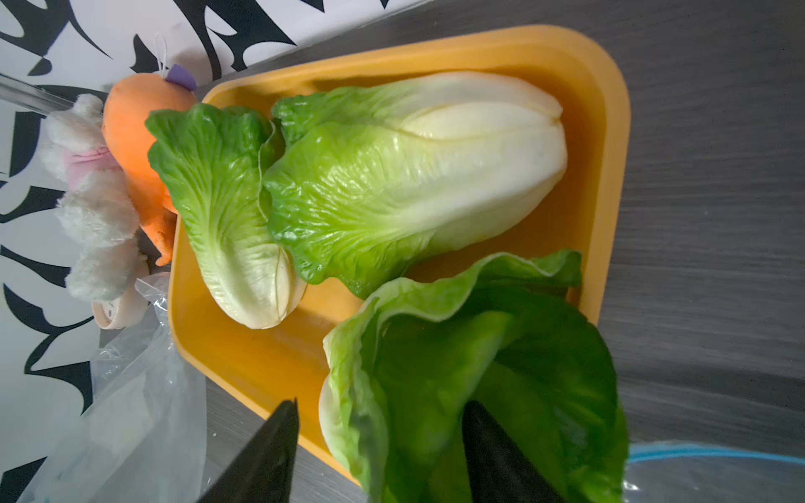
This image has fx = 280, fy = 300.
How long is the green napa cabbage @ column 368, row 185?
The object referred to as the green napa cabbage @ column 368, row 185 is roughly 16.6cm long.
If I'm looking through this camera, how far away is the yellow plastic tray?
The range from the camera to the yellow plastic tray is 25.8cm.
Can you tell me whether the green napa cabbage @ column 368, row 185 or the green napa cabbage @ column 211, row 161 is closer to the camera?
Between the green napa cabbage @ column 211, row 161 and the green napa cabbage @ column 368, row 185, the nearer to the camera turns out to be the green napa cabbage @ column 368, row 185.
